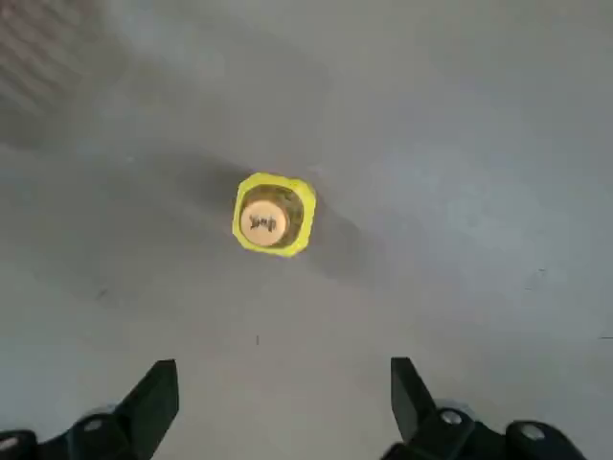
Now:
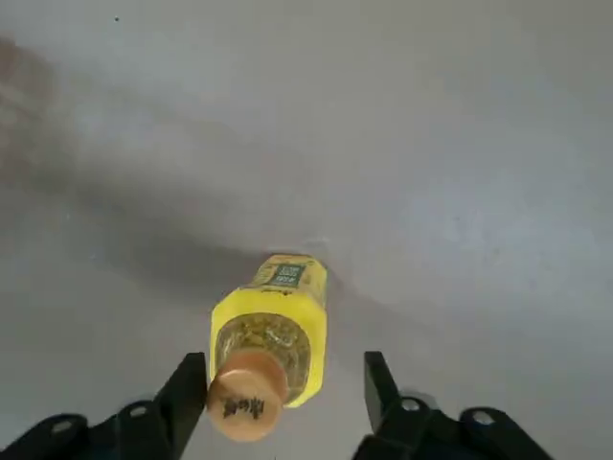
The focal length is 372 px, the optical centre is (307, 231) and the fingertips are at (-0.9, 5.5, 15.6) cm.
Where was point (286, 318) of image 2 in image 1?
[292, 191]
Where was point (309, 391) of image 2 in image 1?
[299, 244]
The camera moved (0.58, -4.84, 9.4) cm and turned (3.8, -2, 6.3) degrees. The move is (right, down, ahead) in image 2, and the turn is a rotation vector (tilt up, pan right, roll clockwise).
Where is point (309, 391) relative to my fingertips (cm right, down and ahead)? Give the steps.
Same point in image 1: (299, 244)
Lens distortion: small
With the camera's turn undone = (299, 244) rotated by (-3.8, 2, -6.3) degrees = (315, 269)
Parallax in y = 269 - 391 = -122 px
Pixels from centre = 269 - 231 = 38 px
Depth = (focal length × move down - pixels from centre × move ahead) / parallax = (372 × (-4.84) - 38 × 9.4) / (-122) = (-1800.48 - 357.2) / (-122) = -2157.68 / (-122) = 17.7 cm
Right of the camera = (x - centre x) × depth / focal length = (309 - 307) × 17.7 / 372 = 0.1 cm
Down from the camera = (y - centre y) × depth / focal length = (391 - 231) × 17.7 / 372 = 7.6 cm
Offset = (right, down, depth) - fingertips = (0.1, 7.6, 17.7) - (-0.9, 5.5, 15.6) = (1.0, 2.1, 2.1) cm
If I closed now, would that point be between the fingertips? no
